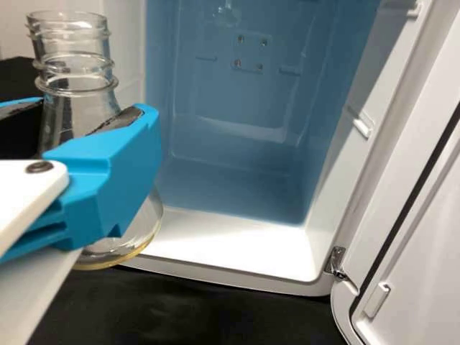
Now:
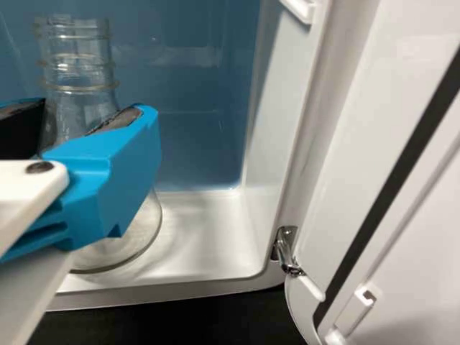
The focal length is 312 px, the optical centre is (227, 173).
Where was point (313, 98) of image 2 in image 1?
[365, 171]
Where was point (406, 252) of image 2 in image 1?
[408, 256]
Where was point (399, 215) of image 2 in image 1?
[404, 232]
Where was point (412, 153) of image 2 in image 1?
[411, 201]
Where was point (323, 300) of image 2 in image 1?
[358, 294]
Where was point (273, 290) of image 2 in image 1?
[321, 300]
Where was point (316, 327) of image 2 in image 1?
[350, 317]
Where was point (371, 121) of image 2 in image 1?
[393, 185]
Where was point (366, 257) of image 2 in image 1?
[386, 259]
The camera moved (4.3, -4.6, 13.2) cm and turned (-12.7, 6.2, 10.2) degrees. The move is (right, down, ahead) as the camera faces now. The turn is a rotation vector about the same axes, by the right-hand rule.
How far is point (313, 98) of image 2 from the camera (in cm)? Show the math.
In image 1: (365, 171)
Lens distortion: small
Without the rotation = (365, 171) rotated by (12.7, -6.2, -10.2) degrees = (322, 81)
Parallax in y = 81 − 98 = -17 px
Pixels from centre = 81 − 173 = -92 px
Depth = (focal length × move down − pixels from centre × move ahead) ÷ parallax = (312 × (-4.6) − (-92) × 13.2) ÷ (-17) = (-1435.2 − (-1214.4)) ÷ (-17) = -220.8 ÷ (-17) = 13.0 cm
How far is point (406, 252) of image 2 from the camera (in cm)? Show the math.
In image 1: (408, 256)
Lens distortion: small
Without the rotation = (408, 256) rotated by (12.7, -6.2, -10.2) degrees = (367, 155)
Parallax in y = 155 − 252 = -97 px
Pixels from centre = 155 − 173 = -18 px
Depth = (focal length × move down − pixels from centre × move ahead) ÷ parallax = (312 × (-4.6) − (-18) × 13.2) ÷ (-97) = (-1435.2 − (-237.6)) ÷ (-97) = -1197.6 ÷ (-97) = 12.3 cm
